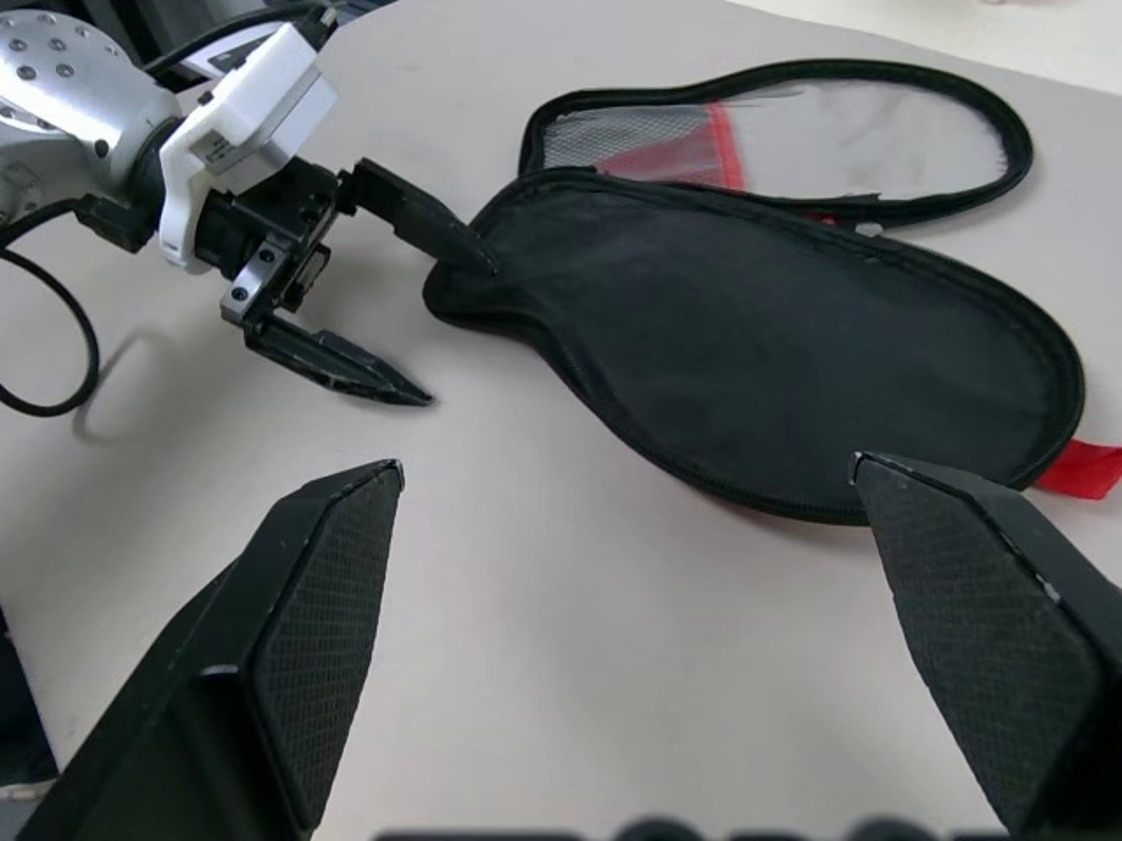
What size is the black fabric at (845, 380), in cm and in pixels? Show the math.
Real size ≈ 26.5 cm
Endpoints: (438, 266), (1065, 442)
Apparent size = √((1065 - 438)² + (442 - 266)²) = 651 px
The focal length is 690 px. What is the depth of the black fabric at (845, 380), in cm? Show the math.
Depth = focal length × real size / apparent size = 690 × 26.5 / 651 = 28.1 cm
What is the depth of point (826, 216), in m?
0.34
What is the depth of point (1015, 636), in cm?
6.8
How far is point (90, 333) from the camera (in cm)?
33.5
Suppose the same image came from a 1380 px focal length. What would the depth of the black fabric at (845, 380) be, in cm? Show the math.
Depth = focal length × real size / apparent size = 1380 × 26.5 / 651 = 56.2 cm
